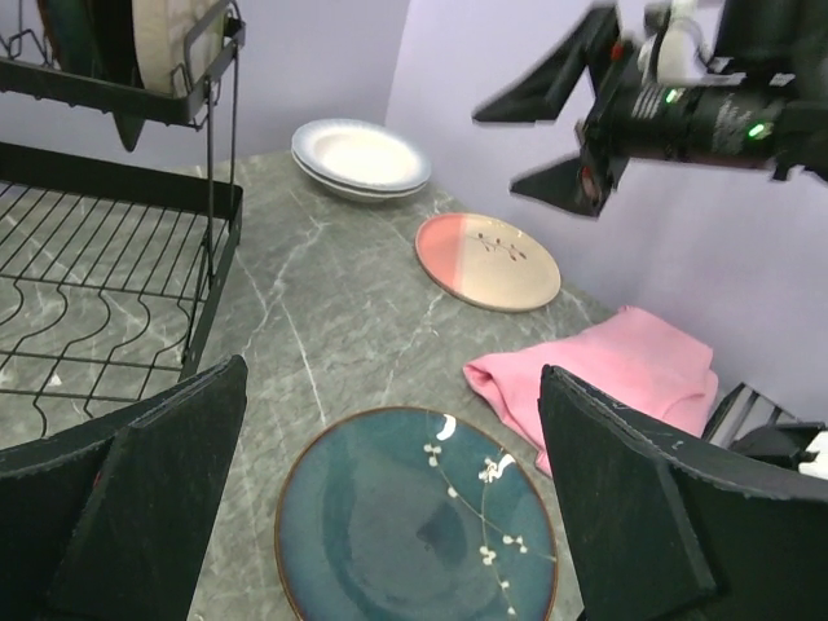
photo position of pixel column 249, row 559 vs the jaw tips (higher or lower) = lower
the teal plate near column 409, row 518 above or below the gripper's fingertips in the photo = below
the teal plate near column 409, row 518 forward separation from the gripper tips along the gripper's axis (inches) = 1.9
